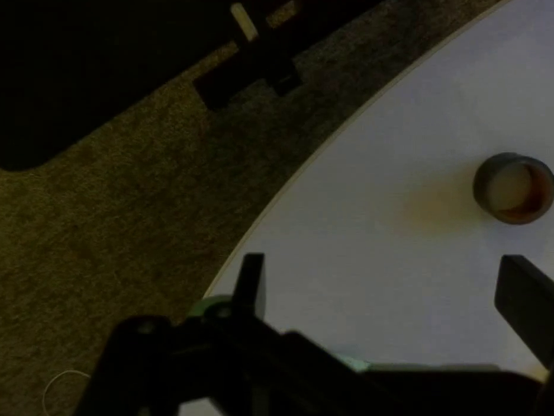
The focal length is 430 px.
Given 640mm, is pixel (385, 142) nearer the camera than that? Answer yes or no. yes
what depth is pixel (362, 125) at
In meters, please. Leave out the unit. 0.315
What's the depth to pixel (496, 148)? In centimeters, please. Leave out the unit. 30.7
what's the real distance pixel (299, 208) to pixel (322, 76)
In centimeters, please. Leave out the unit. 77.2
